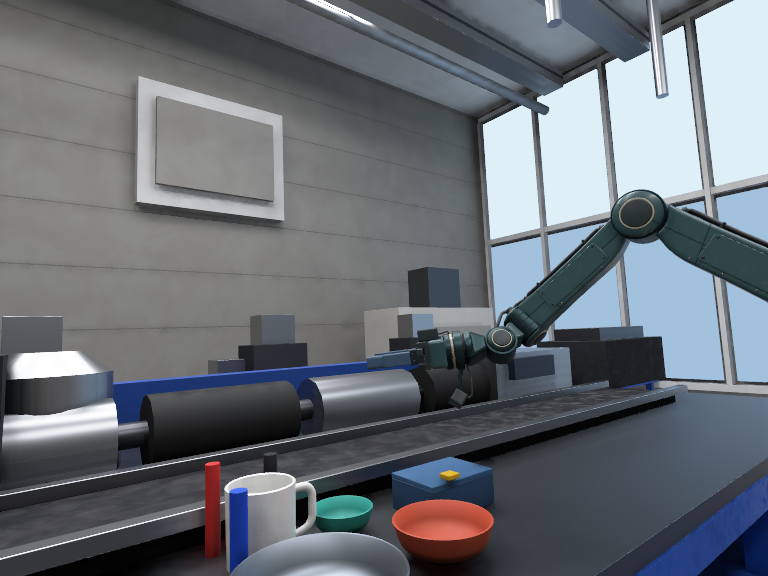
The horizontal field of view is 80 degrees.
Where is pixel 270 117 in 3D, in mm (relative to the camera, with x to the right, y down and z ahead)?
(-1040, -1562, 4214)

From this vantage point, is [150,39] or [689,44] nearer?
[150,39]

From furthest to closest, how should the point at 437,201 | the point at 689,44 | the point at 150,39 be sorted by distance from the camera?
the point at 437,201, the point at 689,44, the point at 150,39

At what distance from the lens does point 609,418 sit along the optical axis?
4.499 ft

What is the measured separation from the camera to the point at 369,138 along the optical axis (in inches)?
198.19

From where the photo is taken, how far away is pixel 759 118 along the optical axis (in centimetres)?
373.2

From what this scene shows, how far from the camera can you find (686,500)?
74.6cm

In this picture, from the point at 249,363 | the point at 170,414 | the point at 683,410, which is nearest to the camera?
the point at 170,414

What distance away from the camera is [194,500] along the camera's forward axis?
74.0cm

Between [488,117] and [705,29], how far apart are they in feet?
7.86

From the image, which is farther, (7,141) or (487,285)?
(487,285)

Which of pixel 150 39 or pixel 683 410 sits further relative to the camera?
pixel 150 39

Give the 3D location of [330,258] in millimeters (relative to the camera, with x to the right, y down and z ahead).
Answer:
(-531, -293, 4564)

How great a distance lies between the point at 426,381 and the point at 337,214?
332.9 centimetres

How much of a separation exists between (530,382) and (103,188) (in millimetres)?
3304

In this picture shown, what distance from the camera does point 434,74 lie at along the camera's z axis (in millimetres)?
5142

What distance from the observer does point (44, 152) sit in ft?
10.57

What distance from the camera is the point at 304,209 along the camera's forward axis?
4443 millimetres

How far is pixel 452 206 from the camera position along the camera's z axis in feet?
18.82

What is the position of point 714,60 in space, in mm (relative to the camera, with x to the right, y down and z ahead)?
(2868, -1974, 3992)

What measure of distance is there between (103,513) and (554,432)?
1002 mm

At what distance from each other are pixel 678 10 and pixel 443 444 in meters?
5.11

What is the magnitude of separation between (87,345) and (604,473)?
136.10 inches
